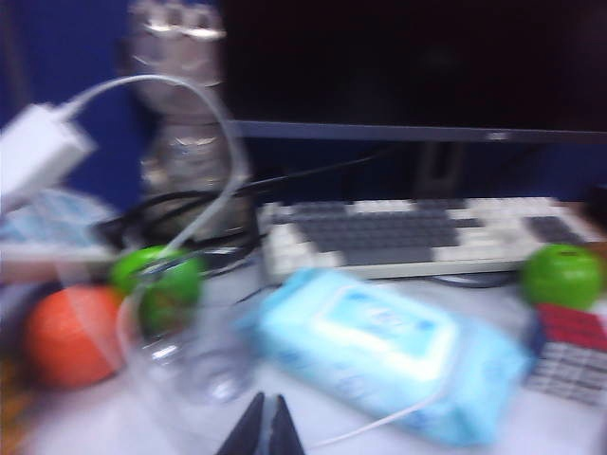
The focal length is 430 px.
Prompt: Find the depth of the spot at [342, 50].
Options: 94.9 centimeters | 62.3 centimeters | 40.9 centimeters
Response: 40.9 centimeters

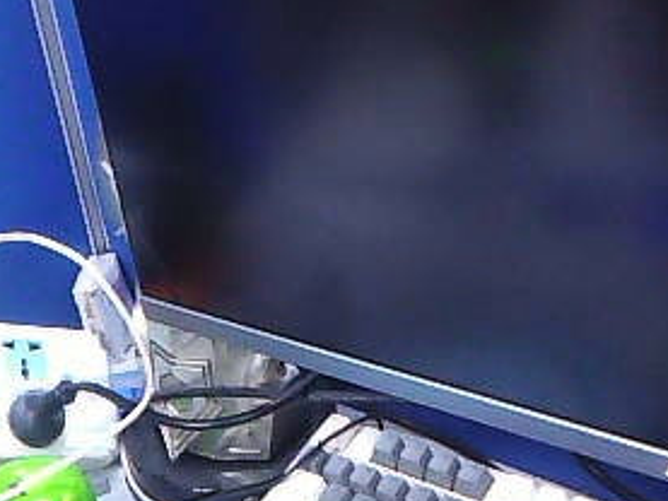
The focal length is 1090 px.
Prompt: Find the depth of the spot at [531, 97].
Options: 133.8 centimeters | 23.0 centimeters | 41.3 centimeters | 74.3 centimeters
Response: 41.3 centimeters

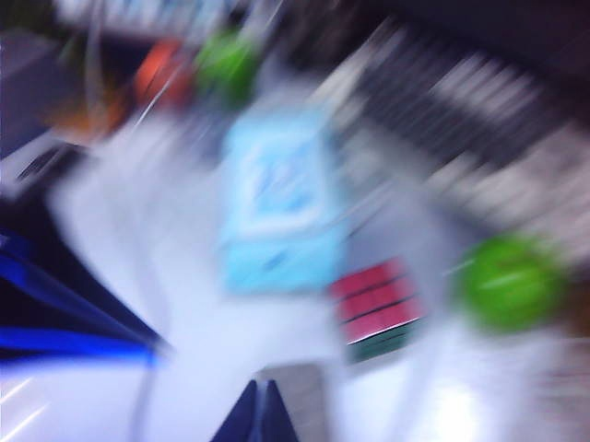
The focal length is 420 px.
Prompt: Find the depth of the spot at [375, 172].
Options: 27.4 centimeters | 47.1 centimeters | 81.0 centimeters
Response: 47.1 centimeters

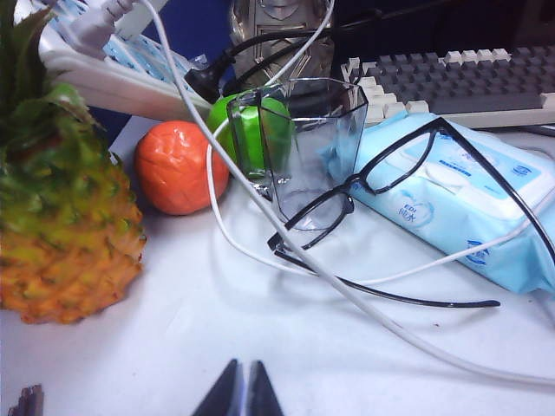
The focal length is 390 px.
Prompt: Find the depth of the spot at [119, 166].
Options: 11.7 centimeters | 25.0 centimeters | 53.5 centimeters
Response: 25.0 centimeters

